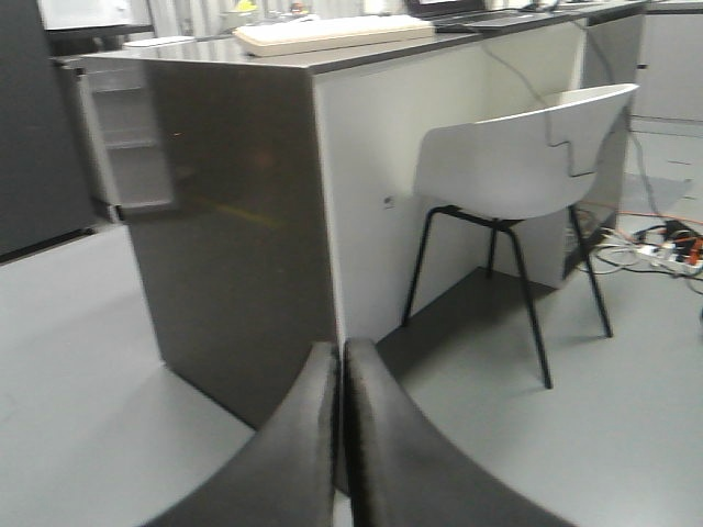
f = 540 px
In this picture, how far from the camera is pixel x=423, y=468? In centimeters, please.
Answer:
7cm
Tell me if pixel x=438, y=144 is beyond 320cm from the camera. Write 1 for yes and 0 for no.
Answer:
0
Report the depth value at pixel x=591, y=77. In centimeters, please.
Answer:
174cm
Quick one: pixel x=430, y=260 or pixel x=654, y=230, which is farther out from the camera?
Answer:
Pixel x=654, y=230
